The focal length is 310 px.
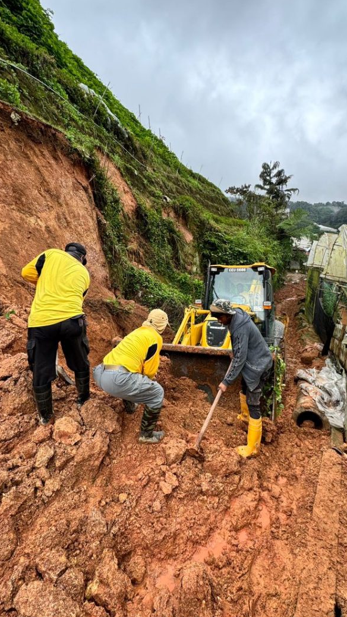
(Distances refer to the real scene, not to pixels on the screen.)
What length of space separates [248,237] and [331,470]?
46.0ft

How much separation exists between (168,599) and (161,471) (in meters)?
1.00

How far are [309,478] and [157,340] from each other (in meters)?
2.31

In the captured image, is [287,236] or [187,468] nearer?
[187,468]

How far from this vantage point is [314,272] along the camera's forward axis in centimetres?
1410

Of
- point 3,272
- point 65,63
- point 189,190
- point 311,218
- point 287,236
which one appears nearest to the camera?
point 3,272

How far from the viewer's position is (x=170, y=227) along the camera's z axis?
35.3 feet

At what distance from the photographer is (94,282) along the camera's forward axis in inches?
240

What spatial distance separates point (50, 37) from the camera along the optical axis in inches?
401

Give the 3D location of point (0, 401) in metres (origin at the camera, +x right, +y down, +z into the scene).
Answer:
(-1.74, 0.93, 3.23)

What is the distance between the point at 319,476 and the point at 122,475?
7.14ft

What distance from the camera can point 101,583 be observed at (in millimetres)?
2193

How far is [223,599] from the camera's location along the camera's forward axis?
2.34 m

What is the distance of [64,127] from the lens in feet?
24.4

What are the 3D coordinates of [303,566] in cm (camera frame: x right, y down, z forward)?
(106, 208, 261)

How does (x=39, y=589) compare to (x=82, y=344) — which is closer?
(x=39, y=589)

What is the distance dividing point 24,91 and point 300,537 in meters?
8.77

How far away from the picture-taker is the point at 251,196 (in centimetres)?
2516

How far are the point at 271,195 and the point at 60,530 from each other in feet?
99.0

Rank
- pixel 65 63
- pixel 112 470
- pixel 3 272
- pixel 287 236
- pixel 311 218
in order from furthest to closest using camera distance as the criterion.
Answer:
pixel 311 218
pixel 287 236
pixel 65 63
pixel 3 272
pixel 112 470

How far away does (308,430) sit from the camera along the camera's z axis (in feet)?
15.3

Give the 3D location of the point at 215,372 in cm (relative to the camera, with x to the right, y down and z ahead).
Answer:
(63, 92, 462)
